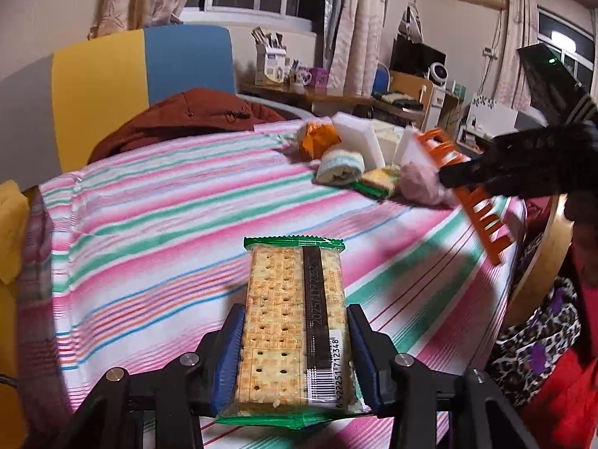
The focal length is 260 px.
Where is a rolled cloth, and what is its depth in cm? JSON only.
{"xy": [339, 165], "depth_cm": 29.9}
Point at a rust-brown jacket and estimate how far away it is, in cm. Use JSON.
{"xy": [188, 115], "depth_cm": 44.6}
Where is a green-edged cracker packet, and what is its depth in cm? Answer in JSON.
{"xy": [379, 180], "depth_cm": 30.6}
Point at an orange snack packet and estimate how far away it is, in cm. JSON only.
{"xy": [318, 138], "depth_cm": 36.3}
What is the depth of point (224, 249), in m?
0.202
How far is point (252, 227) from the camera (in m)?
0.229
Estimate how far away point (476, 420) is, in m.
0.043
